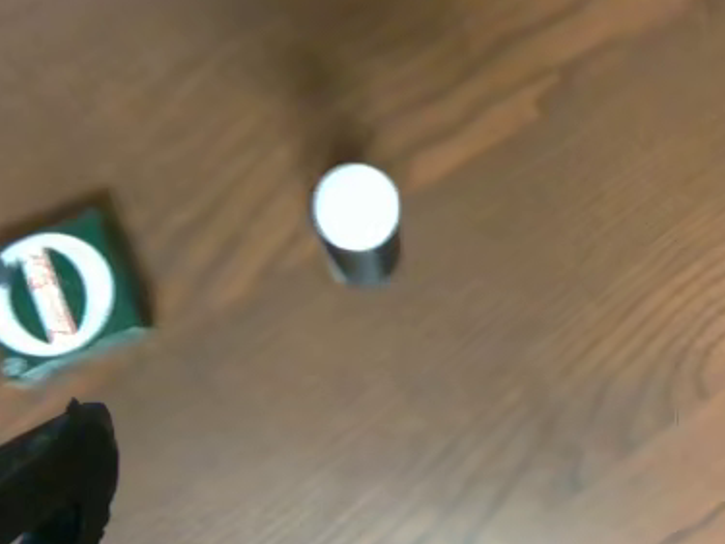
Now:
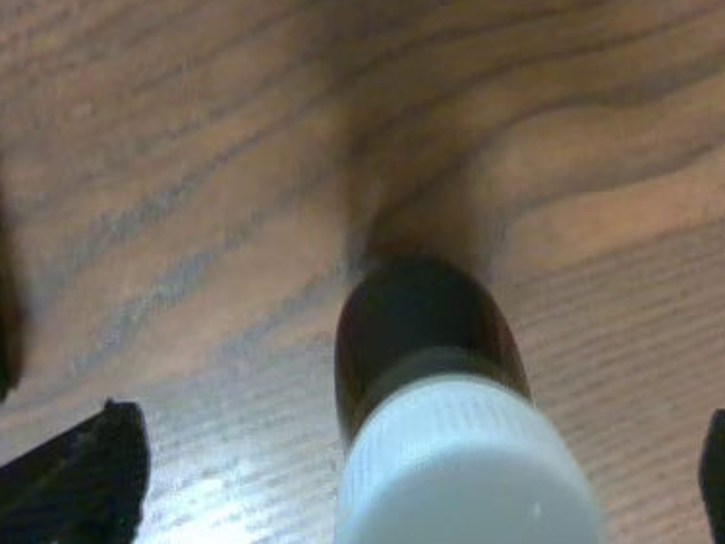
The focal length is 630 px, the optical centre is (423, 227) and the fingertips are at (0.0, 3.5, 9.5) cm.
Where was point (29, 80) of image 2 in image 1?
[131, 165]
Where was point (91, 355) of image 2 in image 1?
[190, 296]
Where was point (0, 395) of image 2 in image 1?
[152, 324]
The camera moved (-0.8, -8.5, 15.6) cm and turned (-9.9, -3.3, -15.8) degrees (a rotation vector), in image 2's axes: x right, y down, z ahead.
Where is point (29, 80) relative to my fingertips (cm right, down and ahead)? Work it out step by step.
Same point in image 1: (131, 165)
Lens distortion: small
Corrected for the turn = (131, 165) rotated by (9.9, 3.3, 15.8) degrees = (205, -19)
Shift in x = 205 - 29 = 176 px
Pixels from centre = 205 - 423 = -218 px
Depth = (focal length · move right - pixels from centre · move ahead) / shift = (630 · (-0.8) - (-218) · 15.6) / 176 = (-504 - (-3400.8)) / 176 = 2896.8 / 176 = 16.5 cm
Right of the camera = (x - centre x) · depth / focal length = (29 - 423) · 16.5 / 630 = -10.3 cm
Down from the camera = (y - centre y) · depth / focal length = (80 - 227) · 16.5 / 630 = -3.9 cm
Offset = (right, down, depth) - fingertips = (-10.3, -3.9, 16.5) - (0.0, 3.5, 9.5) = (-10.3, -7.4, 7.0) cm
Would the fingertips close on that exact spot? no
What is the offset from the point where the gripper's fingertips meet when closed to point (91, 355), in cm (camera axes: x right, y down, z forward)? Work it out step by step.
Same point in image 1: (190, 296)
Lens distortion: small
Corrected for the turn = (190, 296) rotated by (9.9, 3.3, 15.8) degrees = (234, 128)
Shift in y = 128 - 355 = -227 px
Pixels from centre = 128 - 227 = -99 px
Depth = (focal length · move down - pixels from centre · move ahead) / shift = (630 · (-8.5) - (-99) · 15.6) / (-227) = (-5355 - (-1544.4)) / (-227) = -3810.6 / (-227) = 16.8 cm
Right of the camera = (x - centre x) · depth / focal length = (91 - 423) · 16.8 / 630 = -8.9 cm
Down from the camera = (y - centre y) · depth / focal length = (355 - 227) · 16.8 / 630 = 3.4 cm
Offset = (right, down, depth) - fingertips = (-8.9, 3.4, 16.8) - (0.0, 3.5, 9.5) = (-8.9, -0.1, 7.3) cm
Would the fingertips close on that exact spot? no
